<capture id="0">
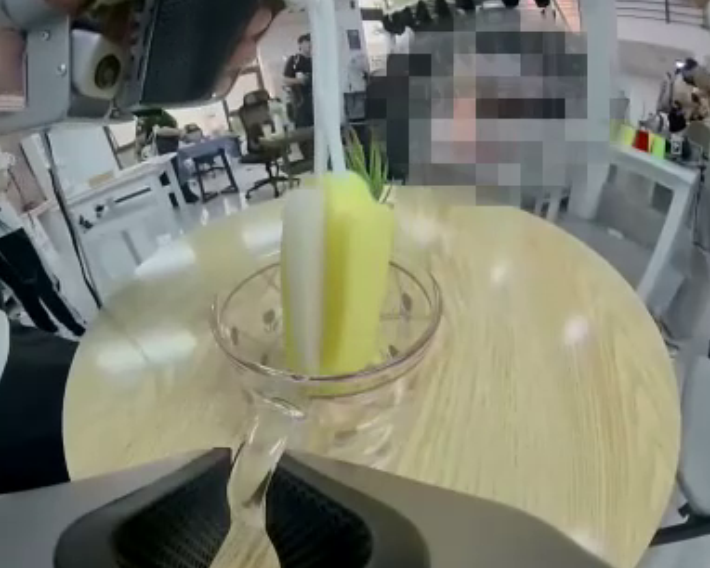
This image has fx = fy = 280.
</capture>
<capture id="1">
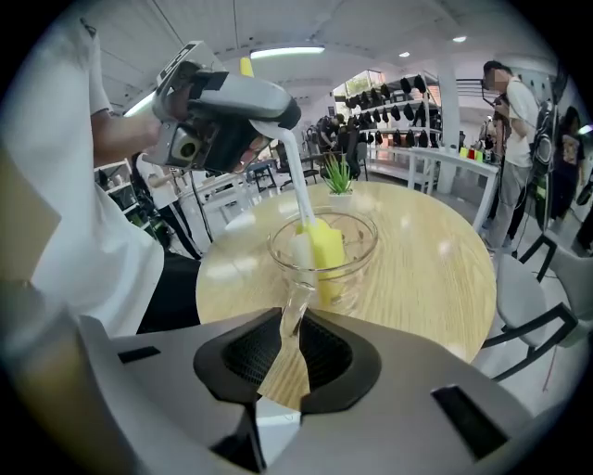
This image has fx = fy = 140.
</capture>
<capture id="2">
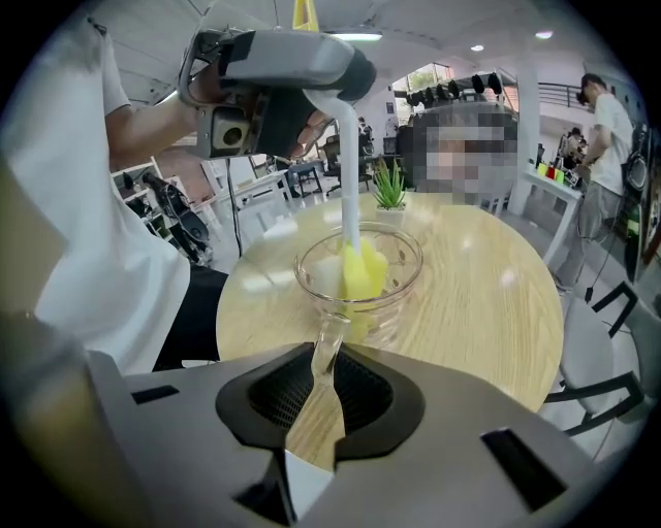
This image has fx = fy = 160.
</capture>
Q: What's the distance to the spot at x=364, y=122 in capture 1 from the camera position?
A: 2206 mm
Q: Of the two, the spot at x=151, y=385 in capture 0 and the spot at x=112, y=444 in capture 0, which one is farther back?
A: the spot at x=151, y=385 in capture 0
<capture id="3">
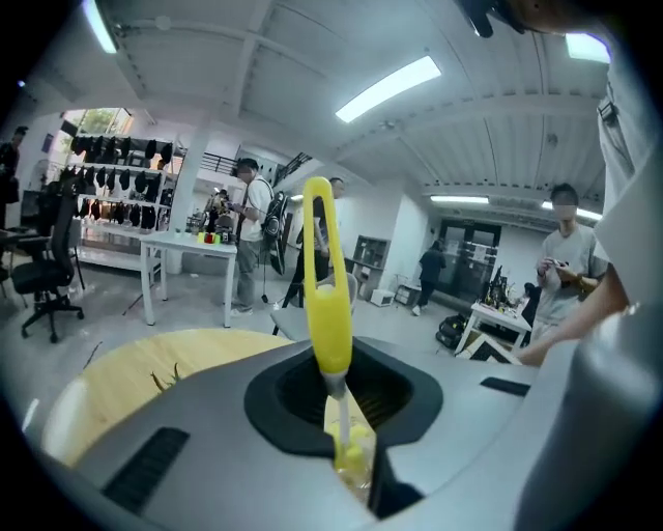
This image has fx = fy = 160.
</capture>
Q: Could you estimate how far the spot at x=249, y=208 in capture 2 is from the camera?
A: 1451 mm
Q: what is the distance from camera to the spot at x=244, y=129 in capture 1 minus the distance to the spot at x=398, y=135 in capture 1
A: -1621 mm
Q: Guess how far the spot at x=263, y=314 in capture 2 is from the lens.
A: 189 mm
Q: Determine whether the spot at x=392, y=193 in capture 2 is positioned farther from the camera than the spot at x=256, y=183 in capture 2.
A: no
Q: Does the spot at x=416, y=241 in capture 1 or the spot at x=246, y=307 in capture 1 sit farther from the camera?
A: the spot at x=416, y=241 in capture 1
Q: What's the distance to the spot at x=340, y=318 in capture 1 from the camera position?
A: 81 mm
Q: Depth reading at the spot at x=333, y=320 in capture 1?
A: 79 mm
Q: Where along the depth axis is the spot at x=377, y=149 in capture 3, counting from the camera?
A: 2462 mm
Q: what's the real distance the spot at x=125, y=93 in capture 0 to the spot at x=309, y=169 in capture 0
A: 2722 mm
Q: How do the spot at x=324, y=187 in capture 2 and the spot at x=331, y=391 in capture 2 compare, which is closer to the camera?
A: the spot at x=331, y=391 in capture 2
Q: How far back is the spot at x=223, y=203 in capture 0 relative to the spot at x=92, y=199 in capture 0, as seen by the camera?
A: 2075 mm
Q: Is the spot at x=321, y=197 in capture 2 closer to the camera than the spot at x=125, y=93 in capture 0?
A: no
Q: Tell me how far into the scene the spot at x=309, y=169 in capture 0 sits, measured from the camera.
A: 2624 mm
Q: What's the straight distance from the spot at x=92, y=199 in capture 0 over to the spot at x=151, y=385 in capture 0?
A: 1425 mm
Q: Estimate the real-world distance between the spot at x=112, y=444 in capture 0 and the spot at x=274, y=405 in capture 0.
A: 111 mm
